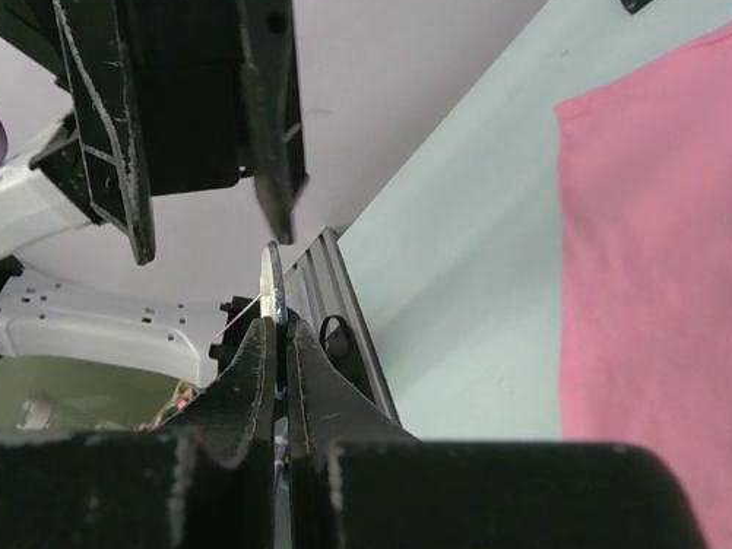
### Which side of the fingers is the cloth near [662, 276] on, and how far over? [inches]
right 9.2

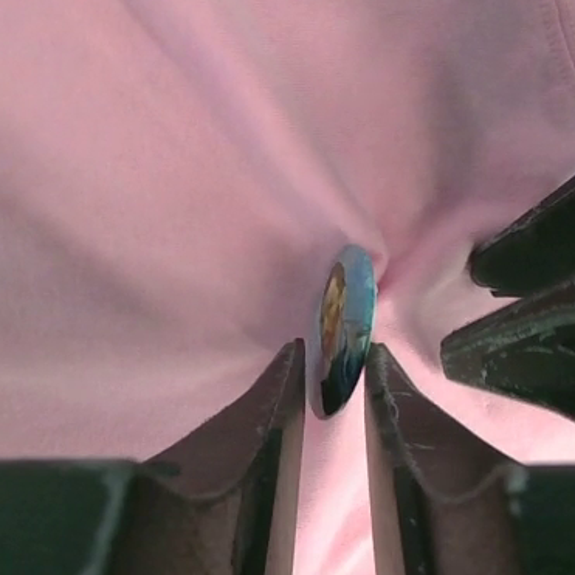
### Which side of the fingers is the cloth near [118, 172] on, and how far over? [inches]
left 2.0

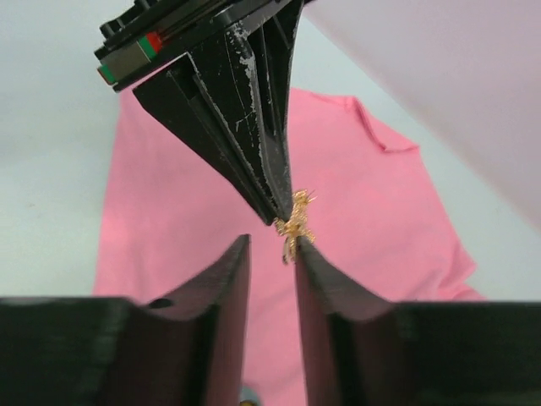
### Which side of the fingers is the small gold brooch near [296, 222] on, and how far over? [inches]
right 0.5

